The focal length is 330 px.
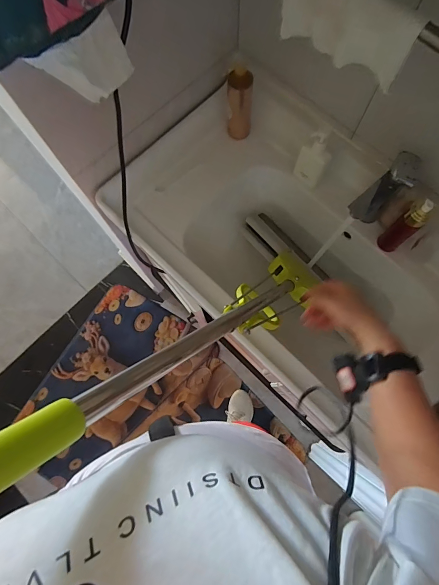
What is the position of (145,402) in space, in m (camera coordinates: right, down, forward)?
(-0.315, 0.470, 1.406)

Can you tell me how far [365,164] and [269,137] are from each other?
0.789ft

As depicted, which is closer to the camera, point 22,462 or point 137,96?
point 22,462

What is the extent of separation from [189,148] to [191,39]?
0.199 m

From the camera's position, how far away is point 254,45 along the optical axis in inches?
29.30

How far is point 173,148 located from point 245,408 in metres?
1.007

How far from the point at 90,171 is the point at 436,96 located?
665mm

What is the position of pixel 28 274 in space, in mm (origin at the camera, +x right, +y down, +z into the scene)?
(-966, -89, 1694)

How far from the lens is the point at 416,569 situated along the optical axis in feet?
0.554

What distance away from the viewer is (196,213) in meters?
0.766

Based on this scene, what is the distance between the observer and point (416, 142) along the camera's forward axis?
2.077ft

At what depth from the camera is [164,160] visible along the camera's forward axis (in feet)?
2.504

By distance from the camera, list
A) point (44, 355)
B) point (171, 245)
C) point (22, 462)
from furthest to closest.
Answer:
point (44, 355)
point (171, 245)
point (22, 462)

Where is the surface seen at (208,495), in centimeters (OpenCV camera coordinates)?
(-0.7, 12.7, 20.4)

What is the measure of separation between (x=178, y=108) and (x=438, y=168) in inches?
21.55

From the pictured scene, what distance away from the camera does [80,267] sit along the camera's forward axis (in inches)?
61.55

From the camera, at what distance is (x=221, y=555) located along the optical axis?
6.86 inches

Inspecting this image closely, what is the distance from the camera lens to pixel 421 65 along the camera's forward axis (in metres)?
0.575

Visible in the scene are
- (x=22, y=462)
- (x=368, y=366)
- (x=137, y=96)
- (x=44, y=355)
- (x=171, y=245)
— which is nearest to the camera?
(x=22, y=462)

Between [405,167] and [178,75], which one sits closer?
[405,167]

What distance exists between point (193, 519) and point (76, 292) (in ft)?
4.959

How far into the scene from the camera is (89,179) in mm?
705

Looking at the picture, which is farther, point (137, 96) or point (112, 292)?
point (112, 292)
